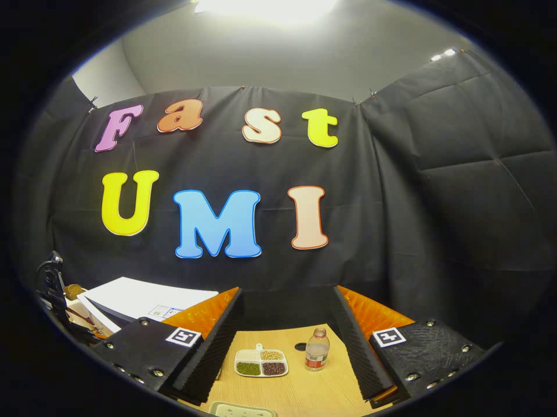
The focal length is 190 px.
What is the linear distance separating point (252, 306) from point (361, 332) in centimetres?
73.7

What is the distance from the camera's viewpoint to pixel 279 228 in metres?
0.75

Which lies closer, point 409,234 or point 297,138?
point 409,234

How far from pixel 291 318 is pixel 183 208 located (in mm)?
708

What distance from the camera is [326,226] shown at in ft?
2.58

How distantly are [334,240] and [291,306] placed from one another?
386 mm

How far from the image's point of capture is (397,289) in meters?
0.54

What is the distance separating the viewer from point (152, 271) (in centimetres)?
59.9

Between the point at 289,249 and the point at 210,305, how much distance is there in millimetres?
658

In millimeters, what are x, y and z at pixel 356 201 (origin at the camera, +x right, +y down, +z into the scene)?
(354, -39, 789)

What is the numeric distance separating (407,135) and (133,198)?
1172 mm

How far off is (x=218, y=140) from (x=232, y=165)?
15.4 cm

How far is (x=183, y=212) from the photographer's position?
2.173 ft

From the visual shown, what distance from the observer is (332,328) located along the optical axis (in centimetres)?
61.8

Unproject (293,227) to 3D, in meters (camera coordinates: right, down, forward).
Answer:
(0.064, 0.092, 0.765)

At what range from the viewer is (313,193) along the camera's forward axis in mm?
794

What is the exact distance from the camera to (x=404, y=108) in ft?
1.80

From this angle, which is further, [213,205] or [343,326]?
[213,205]

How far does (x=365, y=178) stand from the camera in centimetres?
77.8

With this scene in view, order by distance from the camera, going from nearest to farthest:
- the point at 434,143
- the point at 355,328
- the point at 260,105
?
the point at 355,328
the point at 434,143
the point at 260,105

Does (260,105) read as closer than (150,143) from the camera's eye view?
No

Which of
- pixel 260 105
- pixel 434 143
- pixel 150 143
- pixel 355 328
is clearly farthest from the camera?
pixel 260 105

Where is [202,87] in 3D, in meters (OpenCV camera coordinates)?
(-0.424, -0.745, 0.741)
